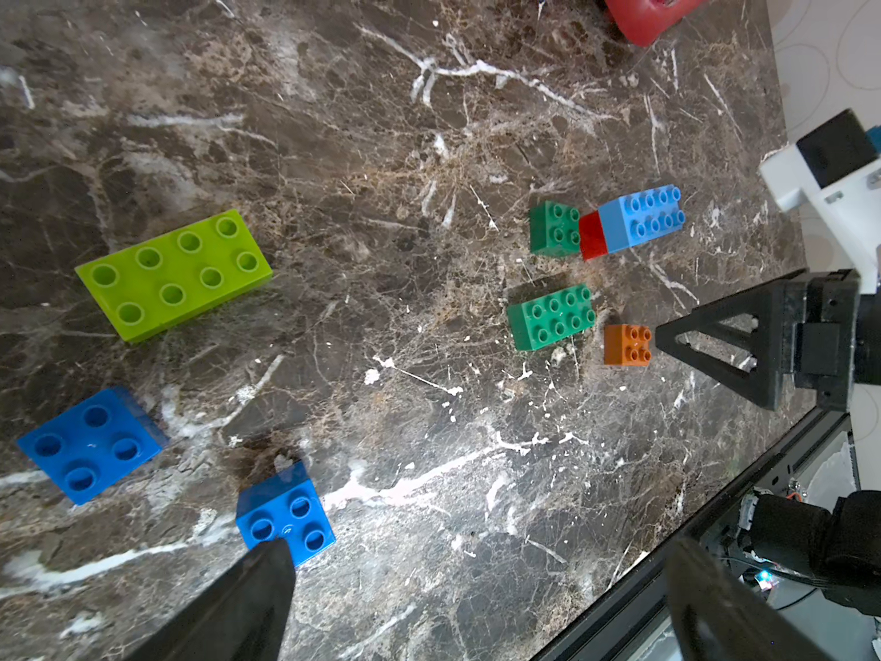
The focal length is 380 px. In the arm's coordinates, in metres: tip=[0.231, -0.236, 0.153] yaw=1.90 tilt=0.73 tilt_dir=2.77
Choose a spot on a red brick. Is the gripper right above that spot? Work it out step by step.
Red brick: at (592, 235)
Where the gripper would land: (347, 453)
Gap right in the image ~ 0.175 m
Gap up in the image ~ 0.142 m
Image right, in the arm's axes = (cos(yaw), sin(yaw)) = (cos(1.90), sin(1.90)) = (-0.323, 0.946)
Image up, in the arm's axes = (-sin(yaw), cos(yaw)) = (-0.946, -0.323)
Move = gap right * image right + gap up * image up = 0.175 * (-0.323, 0.946) + 0.142 * (-0.946, -0.323) = (-0.191, 0.120) m
Goal = tip + move = (0.231, -0.236) + (-0.191, 0.120) = (0.040, -0.116) m
Distance to move = sqrt((-0.191)**2 + 0.120**2) = 0.226 m
Lined up (within 0.02 m)? 0.226 >= 0.02, so no
